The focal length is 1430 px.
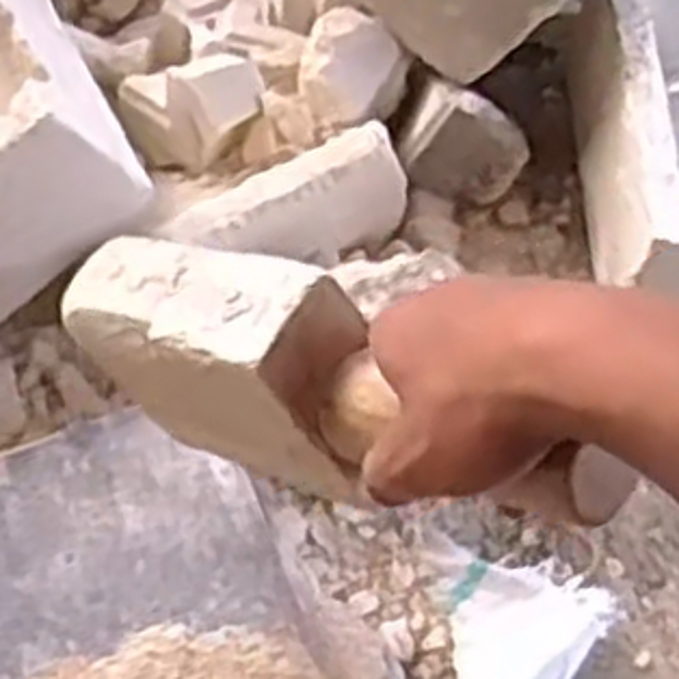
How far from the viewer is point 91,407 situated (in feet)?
2.545

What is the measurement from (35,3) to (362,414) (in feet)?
1.329

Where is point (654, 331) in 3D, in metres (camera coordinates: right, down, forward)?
(0.085, -0.002, 0.394)

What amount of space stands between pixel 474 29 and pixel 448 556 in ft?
0.972

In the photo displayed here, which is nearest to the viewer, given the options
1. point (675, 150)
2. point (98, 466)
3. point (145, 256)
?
point (145, 256)

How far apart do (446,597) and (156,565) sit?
158mm

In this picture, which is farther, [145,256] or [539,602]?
[539,602]

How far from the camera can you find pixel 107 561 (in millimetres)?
674

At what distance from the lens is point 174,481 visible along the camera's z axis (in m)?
0.696

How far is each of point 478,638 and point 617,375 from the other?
36.1 centimetres

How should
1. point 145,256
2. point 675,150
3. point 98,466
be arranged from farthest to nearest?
1. point 675,150
2. point 98,466
3. point 145,256

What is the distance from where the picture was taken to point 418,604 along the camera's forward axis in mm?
737

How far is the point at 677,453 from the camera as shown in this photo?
0.375 meters

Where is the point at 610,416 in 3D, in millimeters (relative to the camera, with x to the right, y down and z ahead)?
(73, 21, 390)

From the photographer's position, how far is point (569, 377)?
399mm

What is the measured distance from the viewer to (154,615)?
0.662 meters

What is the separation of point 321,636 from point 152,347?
0.192 metres

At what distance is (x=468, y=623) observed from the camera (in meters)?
0.730

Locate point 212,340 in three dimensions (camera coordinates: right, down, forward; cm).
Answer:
(-4.7, 0.0, 52.6)

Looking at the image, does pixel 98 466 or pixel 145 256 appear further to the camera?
pixel 98 466

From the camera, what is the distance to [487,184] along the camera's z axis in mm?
842

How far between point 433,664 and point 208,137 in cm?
31.7
